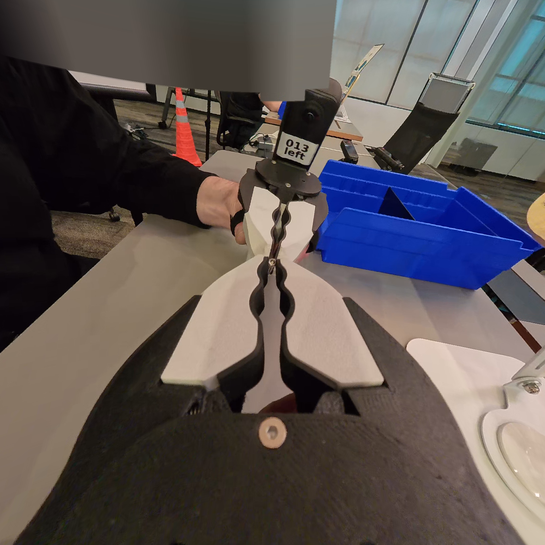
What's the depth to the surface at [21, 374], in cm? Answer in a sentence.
The surface at [21, 374] lies at roughly 19.0 cm from the camera.

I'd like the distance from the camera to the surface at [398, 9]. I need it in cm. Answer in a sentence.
The distance between the lens and the surface at [398, 9] is 351.0 cm.

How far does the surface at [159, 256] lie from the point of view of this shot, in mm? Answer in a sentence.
The camera sees the surface at [159, 256] at a depth of 320 mm.

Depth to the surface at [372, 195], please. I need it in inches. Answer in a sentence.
The distance from the camera to the surface at [372, 195] is 18.9 in.

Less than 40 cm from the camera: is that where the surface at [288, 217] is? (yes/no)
yes

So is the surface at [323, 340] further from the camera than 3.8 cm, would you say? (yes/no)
yes

